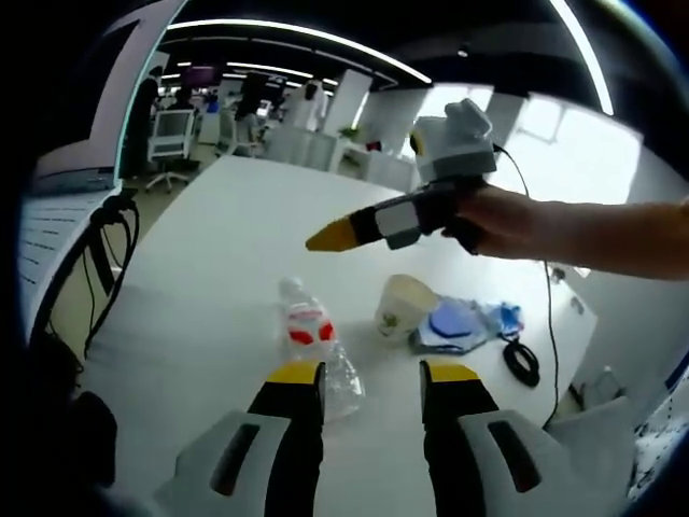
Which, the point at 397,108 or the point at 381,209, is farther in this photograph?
the point at 397,108

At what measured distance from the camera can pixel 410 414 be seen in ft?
0.729

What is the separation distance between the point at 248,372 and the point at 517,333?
0.544 m

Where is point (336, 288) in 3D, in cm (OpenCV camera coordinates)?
(-4.8, 3.5, 36.7)

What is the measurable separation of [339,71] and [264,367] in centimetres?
629.0

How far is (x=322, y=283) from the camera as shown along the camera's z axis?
362 mm

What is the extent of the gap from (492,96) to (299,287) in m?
3.767

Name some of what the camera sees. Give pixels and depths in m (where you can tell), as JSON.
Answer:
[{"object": "white bench", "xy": [215, 247], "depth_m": 0.329}, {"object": "pale paper cup", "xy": [404, 305], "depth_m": 0.263}, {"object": "black cable", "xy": [524, 361]}, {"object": "clear plastic bottle", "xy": [312, 345]}]

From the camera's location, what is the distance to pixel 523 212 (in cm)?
16.3

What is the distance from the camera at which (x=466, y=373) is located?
0.089m

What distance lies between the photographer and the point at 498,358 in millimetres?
355

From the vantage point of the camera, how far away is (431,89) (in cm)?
341.7

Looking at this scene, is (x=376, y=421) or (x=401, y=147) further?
(x=401, y=147)

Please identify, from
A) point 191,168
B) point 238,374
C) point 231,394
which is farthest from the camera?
point 191,168

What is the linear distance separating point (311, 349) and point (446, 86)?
4.720 metres

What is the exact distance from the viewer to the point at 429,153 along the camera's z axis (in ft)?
0.561

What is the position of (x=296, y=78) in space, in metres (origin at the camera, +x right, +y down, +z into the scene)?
(-1.715, -4.619, 3.997)

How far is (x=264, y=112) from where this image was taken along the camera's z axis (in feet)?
7.896
